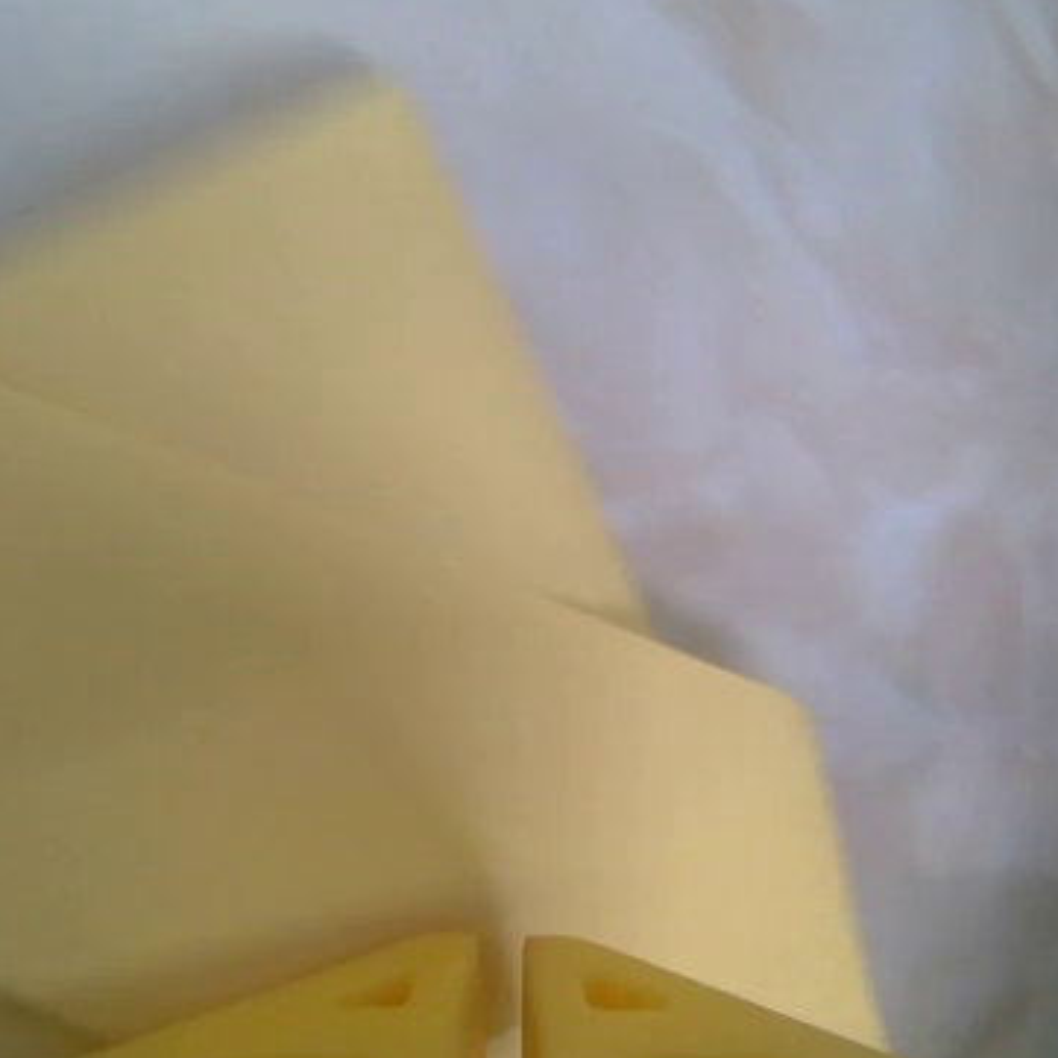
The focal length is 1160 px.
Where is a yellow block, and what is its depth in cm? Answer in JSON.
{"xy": [279, 309], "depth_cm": 8.2}
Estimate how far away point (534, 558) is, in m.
0.095
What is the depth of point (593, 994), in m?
0.079
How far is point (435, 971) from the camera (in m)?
0.081
